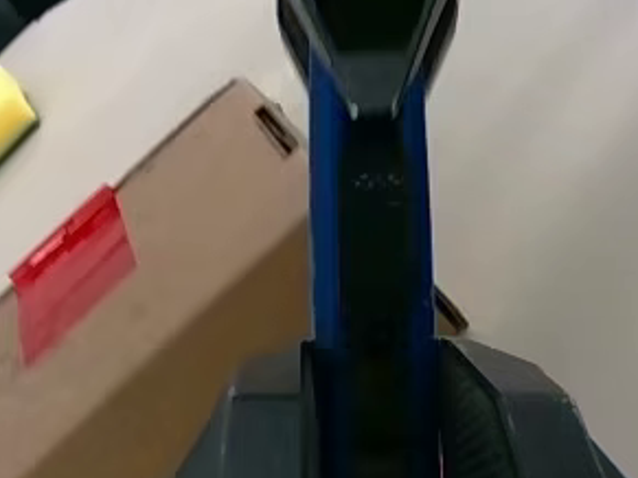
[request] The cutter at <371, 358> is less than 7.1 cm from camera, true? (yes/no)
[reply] no
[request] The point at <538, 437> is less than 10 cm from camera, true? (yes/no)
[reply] yes
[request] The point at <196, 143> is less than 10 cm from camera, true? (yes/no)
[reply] no
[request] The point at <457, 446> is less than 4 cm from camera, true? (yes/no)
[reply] no
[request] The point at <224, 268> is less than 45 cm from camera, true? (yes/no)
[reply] yes
